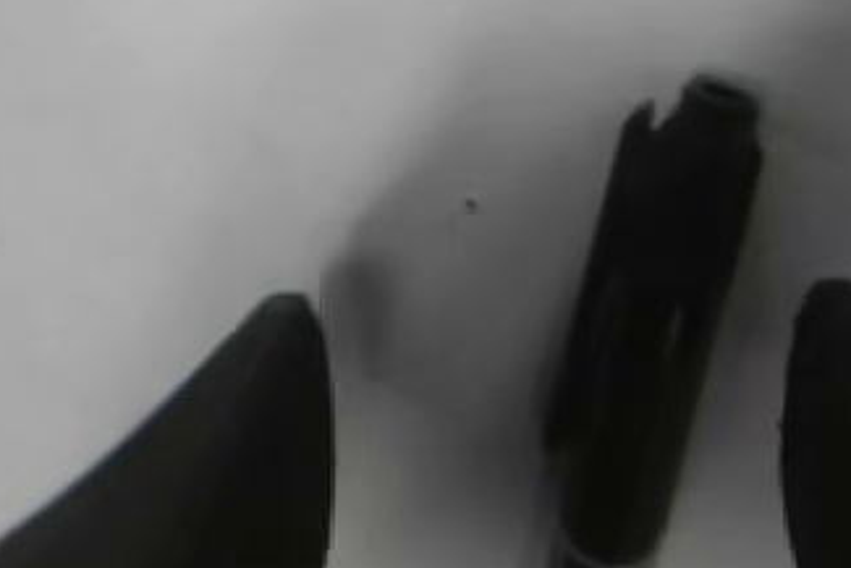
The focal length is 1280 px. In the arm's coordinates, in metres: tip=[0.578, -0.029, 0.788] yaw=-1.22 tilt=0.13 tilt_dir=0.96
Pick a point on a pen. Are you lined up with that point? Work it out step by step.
Pen: pixel (634, 435)
Where the gripper would land: (561, 396)
Gap right in the image ≈ 0.007 m
Gap up in the image ≈ -0.001 m
Image right, in the arm's axes = (cos(yaw), sin(yaw)) = (cos(-1.22), sin(-1.22)) = (0.344, -0.939)
Image up, in the arm's axes = (-sin(yaw), cos(yaw)) = (0.939, 0.344)
Move = gap right × image right + gap up × image up = 0.007 × (0.344, -0.939) + (-0.001) × (0.939, 0.344) = (0.001, -0.007) m
New position = tip + move = (0.578, -0.029) + (0.001, -0.007) = (0.579, -0.036) m
Distance to move = √(0.001² + (-0.007)²) = 0.007 m
Lined up (within 0.02 m)? 0.007 < 0.02, so yes
